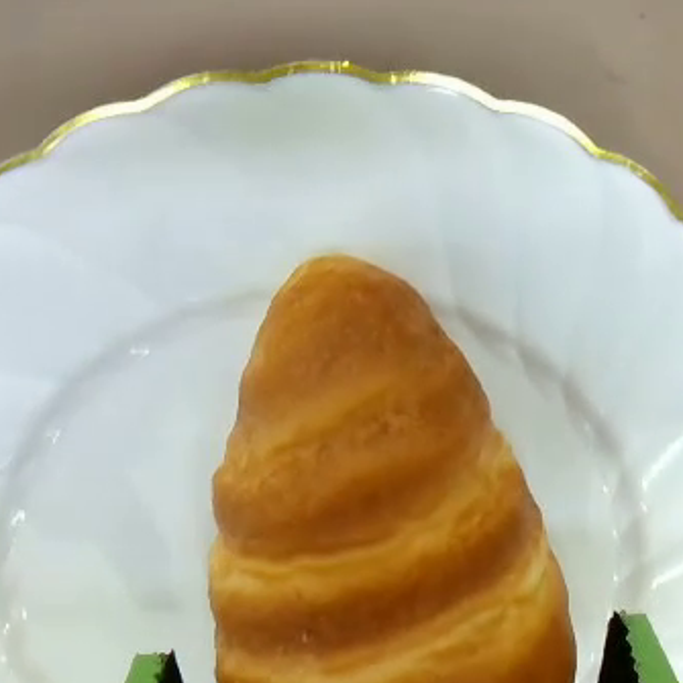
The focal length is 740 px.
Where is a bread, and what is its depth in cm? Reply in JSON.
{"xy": [388, 594], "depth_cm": 11.4}
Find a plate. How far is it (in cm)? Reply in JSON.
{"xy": [35, 410], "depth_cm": 13.2}
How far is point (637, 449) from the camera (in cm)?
14.1
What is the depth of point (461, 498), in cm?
11.7
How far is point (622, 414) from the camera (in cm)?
13.8
